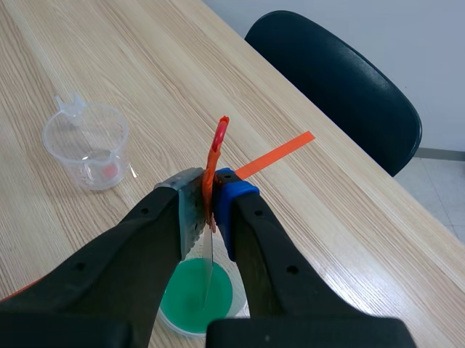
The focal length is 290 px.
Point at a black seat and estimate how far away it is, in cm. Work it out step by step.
Position in the image: (341, 83)
Edges: (267, 14), (415, 151)
Apparent span = sqrt((415 - 267)**2 + (151 - 14)**2) = 202 px
Physical span ~ 41.1 cm
Distance from the camera = focal length * physical span / apparent span = 290 * 41.1 / 202 = 59.0 cm
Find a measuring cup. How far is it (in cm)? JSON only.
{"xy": [84, 135], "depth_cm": 42.1}
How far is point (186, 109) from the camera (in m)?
0.497
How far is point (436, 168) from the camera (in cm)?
163.0
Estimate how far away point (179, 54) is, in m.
0.569
